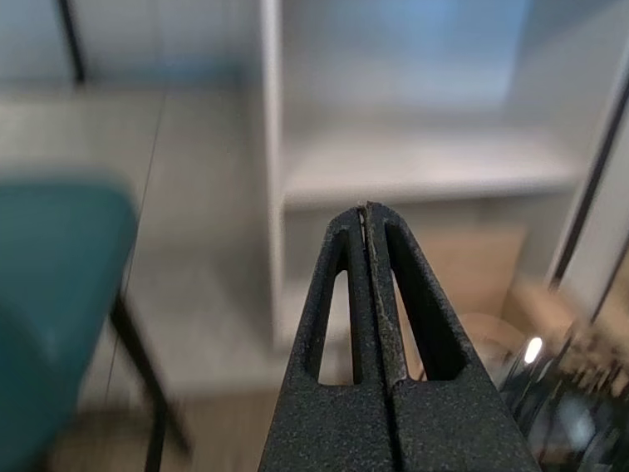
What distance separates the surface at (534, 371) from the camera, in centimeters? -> roughly 77.6 cm
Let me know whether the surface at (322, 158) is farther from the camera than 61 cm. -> yes
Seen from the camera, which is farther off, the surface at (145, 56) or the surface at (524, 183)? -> the surface at (145, 56)
